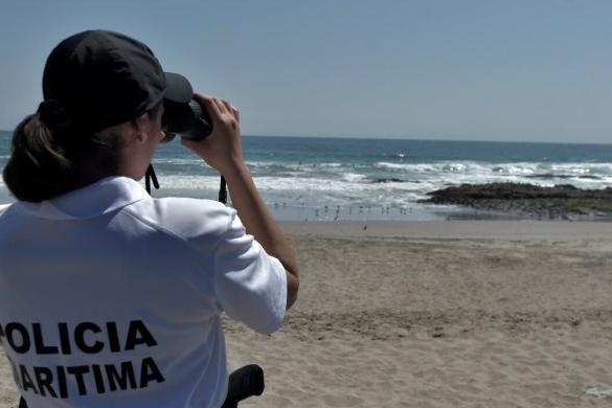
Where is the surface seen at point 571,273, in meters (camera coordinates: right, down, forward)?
(4.01, 1.05, 11.29)

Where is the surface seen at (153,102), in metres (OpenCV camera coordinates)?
(-0.26, -0.18, 1.27)

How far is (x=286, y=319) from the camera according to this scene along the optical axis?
25.4 ft

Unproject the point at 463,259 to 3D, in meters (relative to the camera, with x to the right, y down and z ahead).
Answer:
(2.60, 0.92, 12.26)

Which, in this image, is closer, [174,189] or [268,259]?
[268,259]

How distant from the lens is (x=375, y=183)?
34.6m

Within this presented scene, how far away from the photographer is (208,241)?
1.22 metres

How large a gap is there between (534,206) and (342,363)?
20511mm

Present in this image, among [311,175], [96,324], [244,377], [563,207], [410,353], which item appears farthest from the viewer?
[311,175]

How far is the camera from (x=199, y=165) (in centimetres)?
4100

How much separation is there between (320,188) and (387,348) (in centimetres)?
2352

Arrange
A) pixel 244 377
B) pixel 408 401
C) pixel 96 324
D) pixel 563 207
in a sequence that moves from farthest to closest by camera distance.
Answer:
pixel 563 207, pixel 408 401, pixel 244 377, pixel 96 324

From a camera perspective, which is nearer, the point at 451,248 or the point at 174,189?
the point at 451,248

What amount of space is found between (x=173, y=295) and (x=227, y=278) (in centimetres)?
10

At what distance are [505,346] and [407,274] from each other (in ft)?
12.4

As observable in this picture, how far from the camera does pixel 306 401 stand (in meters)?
5.36

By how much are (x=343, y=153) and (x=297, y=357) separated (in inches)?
2681

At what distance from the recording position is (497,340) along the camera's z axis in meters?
7.18

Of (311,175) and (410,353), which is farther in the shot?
(311,175)

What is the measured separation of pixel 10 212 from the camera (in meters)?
1.27

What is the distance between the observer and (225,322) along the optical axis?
24.4 feet

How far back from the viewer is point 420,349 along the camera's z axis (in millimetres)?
6781

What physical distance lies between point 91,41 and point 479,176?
148ft
